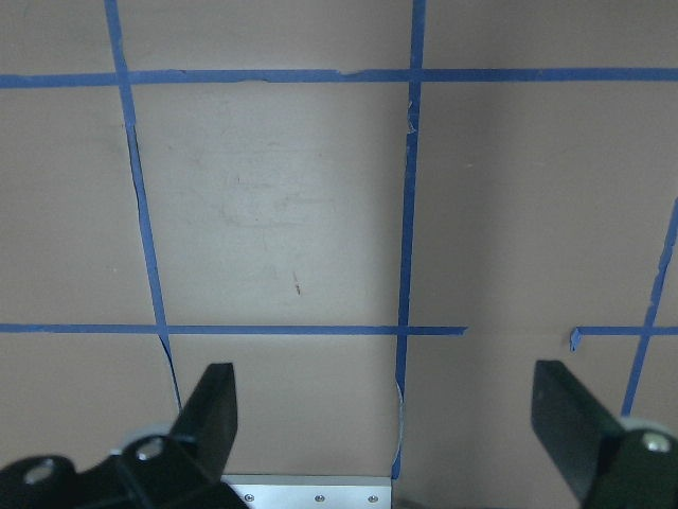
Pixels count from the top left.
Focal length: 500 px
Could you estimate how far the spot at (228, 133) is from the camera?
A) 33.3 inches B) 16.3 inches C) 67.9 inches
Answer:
B) 16.3 inches
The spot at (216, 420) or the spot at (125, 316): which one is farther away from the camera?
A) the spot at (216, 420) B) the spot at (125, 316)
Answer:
B) the spot at (125, 316)
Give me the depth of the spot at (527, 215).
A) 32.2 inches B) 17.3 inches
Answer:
B) 17.3 inches
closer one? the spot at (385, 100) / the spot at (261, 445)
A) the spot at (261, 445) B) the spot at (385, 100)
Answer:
B) the spot at (385, 100)
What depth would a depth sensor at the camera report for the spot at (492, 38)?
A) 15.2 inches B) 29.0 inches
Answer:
A) 15.2 inches
